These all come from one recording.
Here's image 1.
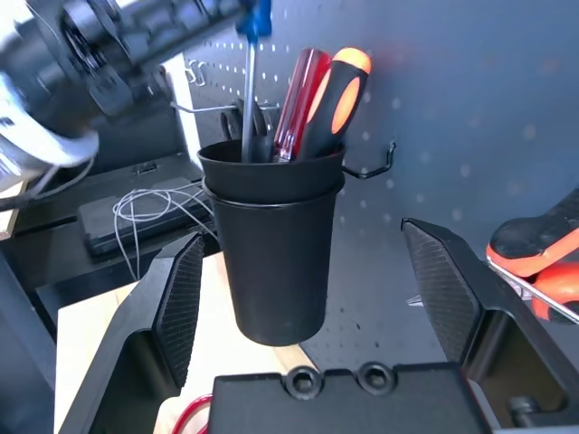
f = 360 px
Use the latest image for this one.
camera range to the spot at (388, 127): 21.9cm
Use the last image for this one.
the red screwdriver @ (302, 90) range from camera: 22.0cm
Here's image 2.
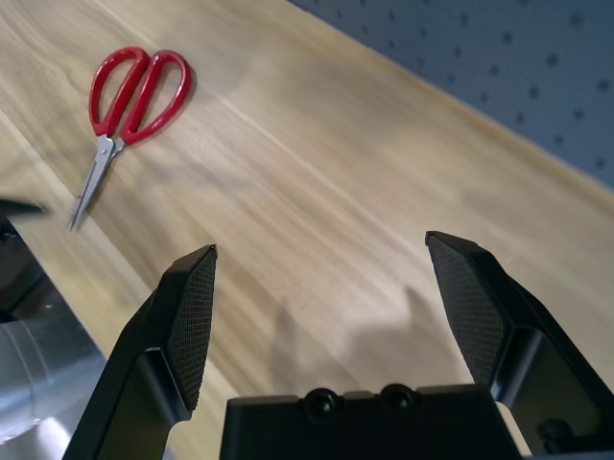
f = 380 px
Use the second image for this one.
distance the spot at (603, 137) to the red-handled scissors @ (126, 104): 31.4cm
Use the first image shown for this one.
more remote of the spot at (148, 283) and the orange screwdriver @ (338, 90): the orange screwdriver @ (338, 90)
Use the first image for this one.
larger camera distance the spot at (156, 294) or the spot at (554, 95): the spot at (554, 95)
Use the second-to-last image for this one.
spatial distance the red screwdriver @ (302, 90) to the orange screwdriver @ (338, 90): 2.8cm
